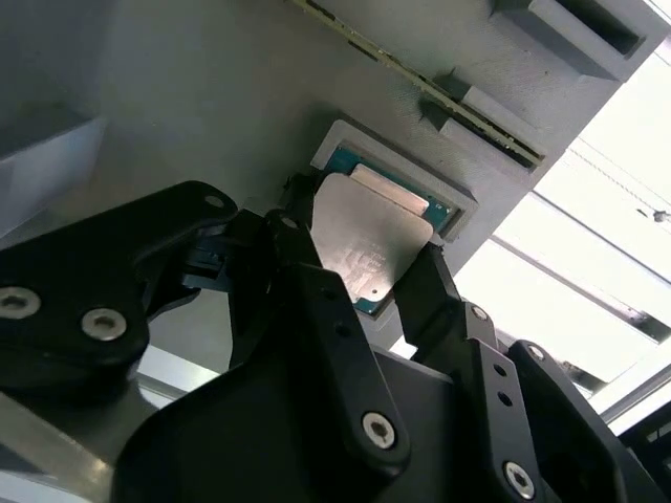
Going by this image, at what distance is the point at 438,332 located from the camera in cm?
12.1

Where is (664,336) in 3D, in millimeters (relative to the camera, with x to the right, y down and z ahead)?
(154, 41, 191)

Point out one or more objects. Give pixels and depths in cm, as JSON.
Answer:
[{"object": "long thin green strip", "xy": [404, 71], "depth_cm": 12.0}, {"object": "chip", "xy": [367, 236], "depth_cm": 14.0}]

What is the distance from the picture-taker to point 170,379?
0.683 ft

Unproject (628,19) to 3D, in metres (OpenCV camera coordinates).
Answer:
(0.074, -0.058, 0.103)

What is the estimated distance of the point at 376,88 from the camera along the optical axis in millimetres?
133

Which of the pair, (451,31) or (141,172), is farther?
(141,172)

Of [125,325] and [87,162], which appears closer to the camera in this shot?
[125,325]

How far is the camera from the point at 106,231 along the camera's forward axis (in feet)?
0.261

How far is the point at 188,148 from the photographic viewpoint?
144 mm

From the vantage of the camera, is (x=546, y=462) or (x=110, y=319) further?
(x=546, y=462)

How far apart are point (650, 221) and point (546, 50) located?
8.6 cm

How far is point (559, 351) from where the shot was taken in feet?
0.641

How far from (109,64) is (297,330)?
111mm

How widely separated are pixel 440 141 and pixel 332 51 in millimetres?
46

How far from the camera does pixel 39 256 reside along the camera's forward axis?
0.221 ft

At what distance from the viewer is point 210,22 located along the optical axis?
0.124 meters

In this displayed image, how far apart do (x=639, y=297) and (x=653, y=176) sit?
57 millimetres
